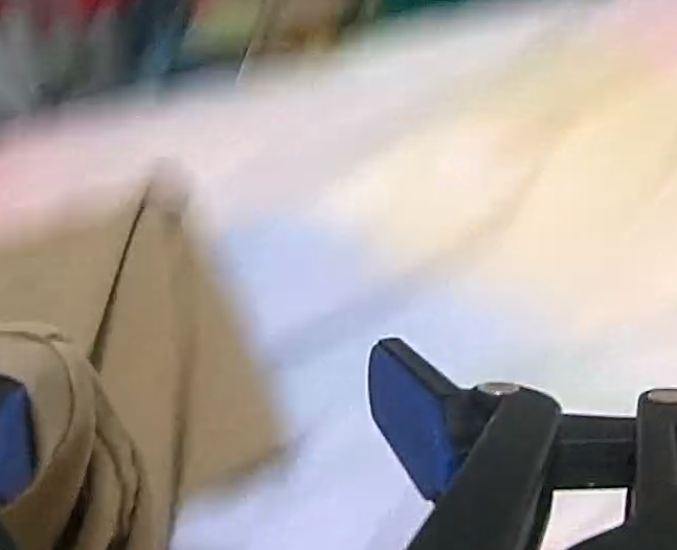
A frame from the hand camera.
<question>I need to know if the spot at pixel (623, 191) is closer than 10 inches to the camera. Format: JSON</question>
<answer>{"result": false}</answer>
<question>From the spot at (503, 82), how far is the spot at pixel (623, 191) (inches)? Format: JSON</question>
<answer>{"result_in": 7}</answer>
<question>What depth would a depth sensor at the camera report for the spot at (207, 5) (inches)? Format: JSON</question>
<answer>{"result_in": 54}</answer>
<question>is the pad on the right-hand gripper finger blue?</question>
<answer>Yes, the pad on that finger is blue.</answer>
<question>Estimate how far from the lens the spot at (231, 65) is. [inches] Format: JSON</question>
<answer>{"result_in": 53}</answer>
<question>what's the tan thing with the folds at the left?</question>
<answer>It's a piece of tan fabric, maybe a garment.</answer>
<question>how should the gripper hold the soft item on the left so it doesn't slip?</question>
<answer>pinch a thick fold firmly</answer>
